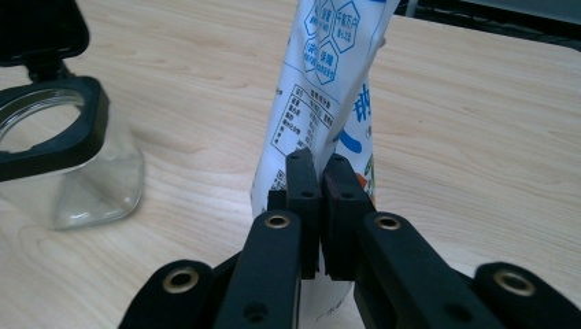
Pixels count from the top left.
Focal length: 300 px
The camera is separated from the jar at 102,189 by 23.8 cm.
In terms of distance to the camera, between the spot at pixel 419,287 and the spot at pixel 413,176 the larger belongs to the spot at pixel 413,176.
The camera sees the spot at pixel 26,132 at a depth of 20.4 cm.
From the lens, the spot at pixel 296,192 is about 8.3 cm away.
